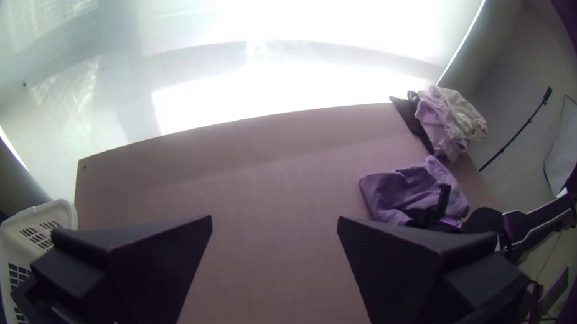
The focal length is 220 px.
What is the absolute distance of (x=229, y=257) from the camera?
0.963ft

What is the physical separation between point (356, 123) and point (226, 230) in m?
0.419

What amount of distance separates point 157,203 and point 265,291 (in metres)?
0.229

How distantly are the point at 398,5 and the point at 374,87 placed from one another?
0.354 meters

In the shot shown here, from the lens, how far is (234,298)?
25.9 centimetres

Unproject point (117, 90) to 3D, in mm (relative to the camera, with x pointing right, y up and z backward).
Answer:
(-387, 169, -357)

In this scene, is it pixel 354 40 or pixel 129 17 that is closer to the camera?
pixel 129 17

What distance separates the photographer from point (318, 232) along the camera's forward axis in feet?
1.154

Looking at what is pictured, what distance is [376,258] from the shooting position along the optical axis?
0.238ft

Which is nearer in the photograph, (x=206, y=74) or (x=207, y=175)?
(x=207, y=175)

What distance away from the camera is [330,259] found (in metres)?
0.327

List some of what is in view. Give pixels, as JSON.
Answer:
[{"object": "white basket", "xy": [60, 207]}]

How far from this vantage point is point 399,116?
0.631m

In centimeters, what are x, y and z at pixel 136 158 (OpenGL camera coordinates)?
(-29.8, 0.9, -34.5)

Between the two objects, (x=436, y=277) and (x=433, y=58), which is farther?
(x=433, y=58)

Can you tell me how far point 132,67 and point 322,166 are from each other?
0.468 meters

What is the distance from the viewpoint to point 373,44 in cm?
58.5

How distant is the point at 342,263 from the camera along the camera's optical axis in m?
0.326
